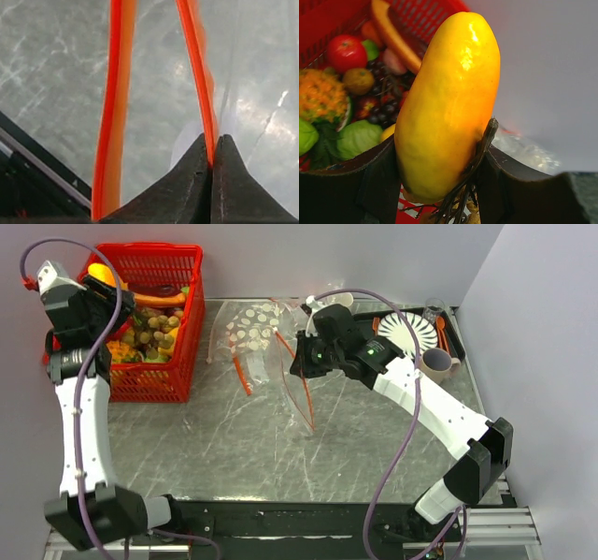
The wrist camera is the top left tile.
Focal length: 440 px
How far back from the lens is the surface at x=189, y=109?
It's 435 mm away.
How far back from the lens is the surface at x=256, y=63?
It's 385 mm away.
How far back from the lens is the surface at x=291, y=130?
It's 372 mm away.
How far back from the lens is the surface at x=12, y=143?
It's 582 mm away.
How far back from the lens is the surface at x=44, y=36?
It's 535 mm away.
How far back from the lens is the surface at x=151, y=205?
It's 89 mm away.
